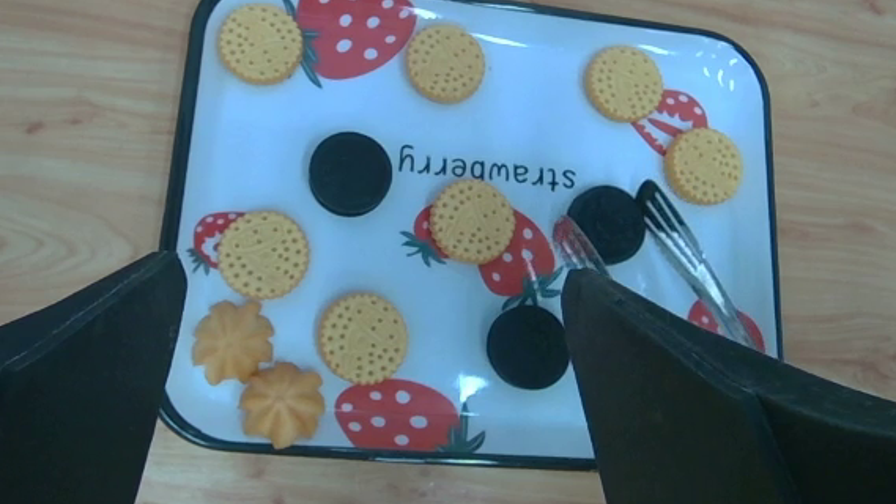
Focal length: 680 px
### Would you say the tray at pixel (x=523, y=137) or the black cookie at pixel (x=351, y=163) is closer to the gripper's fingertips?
The black cookie.

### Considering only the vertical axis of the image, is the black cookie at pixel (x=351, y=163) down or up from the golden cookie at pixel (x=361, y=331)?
Up.

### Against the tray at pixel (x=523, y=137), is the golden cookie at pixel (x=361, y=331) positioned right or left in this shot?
Left.

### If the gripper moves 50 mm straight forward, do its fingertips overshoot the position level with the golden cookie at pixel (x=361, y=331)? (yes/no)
No.

